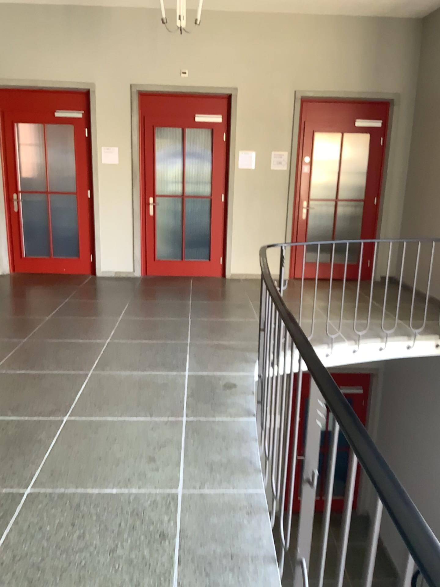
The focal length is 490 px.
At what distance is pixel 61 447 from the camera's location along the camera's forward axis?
2.58m

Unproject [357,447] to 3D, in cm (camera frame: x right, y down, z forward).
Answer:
(30, 34, 107)

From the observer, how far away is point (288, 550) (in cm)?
166

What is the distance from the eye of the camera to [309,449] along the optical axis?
1460 mm

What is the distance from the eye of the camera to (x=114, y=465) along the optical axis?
244 centimetres

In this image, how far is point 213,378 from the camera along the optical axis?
3.52 m

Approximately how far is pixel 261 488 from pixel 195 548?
1.54 ft

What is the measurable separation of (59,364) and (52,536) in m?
1.83

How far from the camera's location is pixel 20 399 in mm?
3109

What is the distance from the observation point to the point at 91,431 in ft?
9.02

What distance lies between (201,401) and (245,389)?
0.34 meters

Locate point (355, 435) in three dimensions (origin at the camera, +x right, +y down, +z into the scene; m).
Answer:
(0.30, 0.32, 1.10)

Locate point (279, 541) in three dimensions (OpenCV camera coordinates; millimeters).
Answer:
(224, 951, 1879)

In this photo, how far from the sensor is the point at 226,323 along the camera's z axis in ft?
15.5

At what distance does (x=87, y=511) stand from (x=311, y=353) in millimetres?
1266

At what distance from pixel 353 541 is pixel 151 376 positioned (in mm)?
2586

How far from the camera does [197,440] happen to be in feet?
8.83

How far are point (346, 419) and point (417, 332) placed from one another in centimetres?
382
